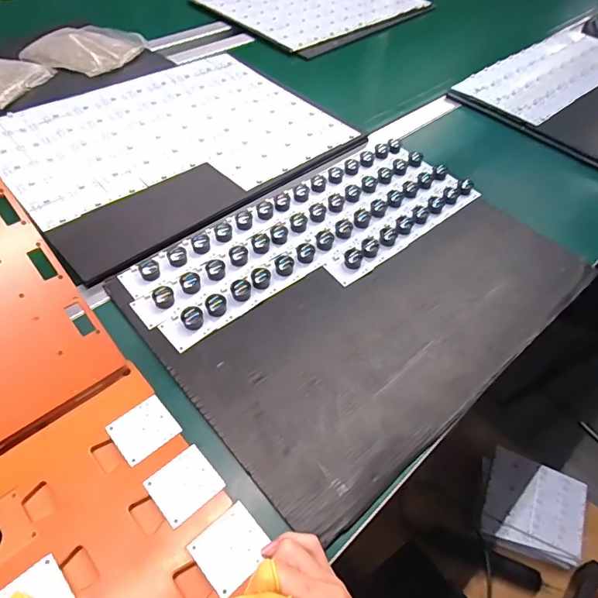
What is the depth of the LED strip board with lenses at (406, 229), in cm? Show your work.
Opposite edges: (328, 272), (466, 179)
True size ≈ 21.8 cm
Size in the image = √((466 - 328)² + (272 - 179)²) = 166 px
Focal length ≈ 460 px
Depth = focal length × true size / size in the image = 460 × 21.8 / 166 = 60.4 cm
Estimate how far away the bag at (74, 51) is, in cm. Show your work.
Opposite edges: (18, 57), (146, 43)
True size ≈ 23.9 cm
Size in the image = √((146 - 18)² + (57 - 43)²) = 129 px
Depth = focal length × true size / size in the image = 460 × 23.9 / 129 = 85.2 cm
